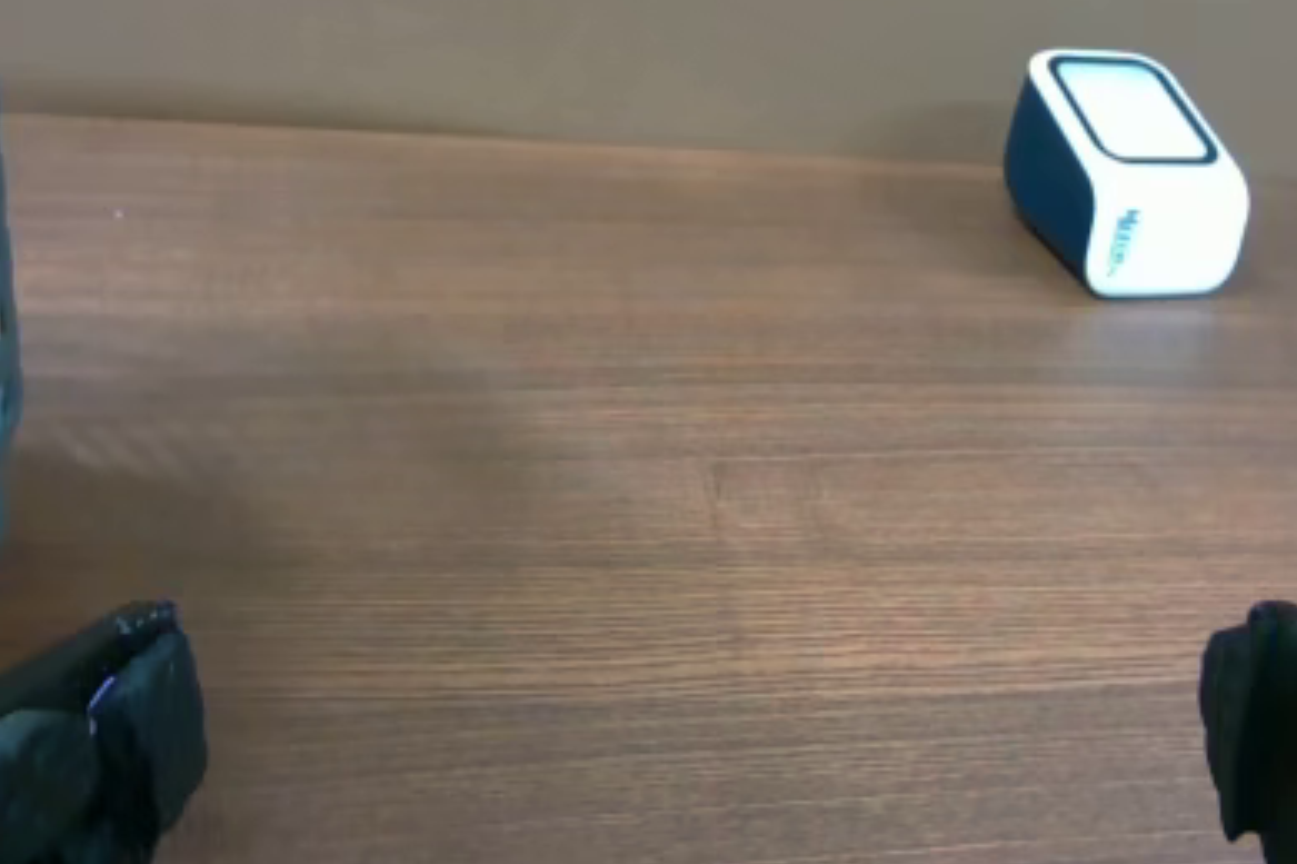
Question: check: width of the small white box scanner < 9 cm?
Answer: no

